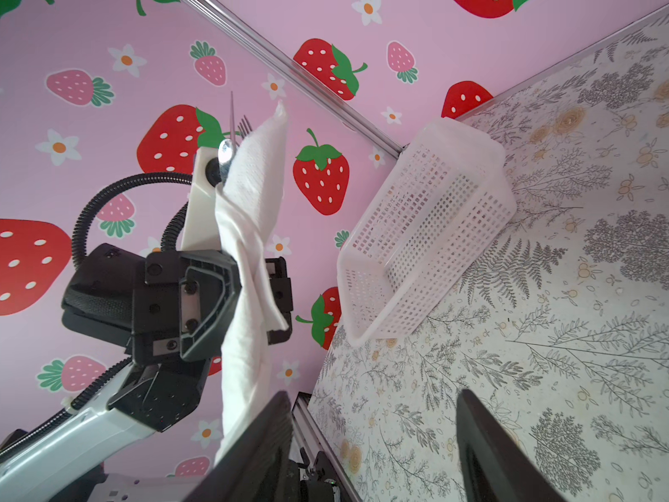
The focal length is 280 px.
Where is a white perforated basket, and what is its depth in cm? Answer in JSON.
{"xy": [435, 216], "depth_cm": 57.5}
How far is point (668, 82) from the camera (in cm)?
31.8
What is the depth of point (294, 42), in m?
0.688
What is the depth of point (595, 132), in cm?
36.6
